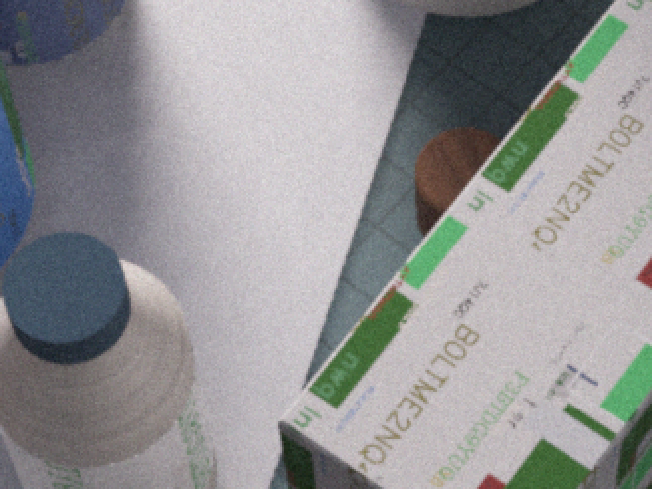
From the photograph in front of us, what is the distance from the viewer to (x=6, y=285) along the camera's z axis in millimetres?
619

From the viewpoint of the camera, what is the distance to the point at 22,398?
2.090 feet

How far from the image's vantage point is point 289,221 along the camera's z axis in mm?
765

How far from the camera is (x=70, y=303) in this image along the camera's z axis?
61.6 centimetres

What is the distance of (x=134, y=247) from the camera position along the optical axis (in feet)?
2.505

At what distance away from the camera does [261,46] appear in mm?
793
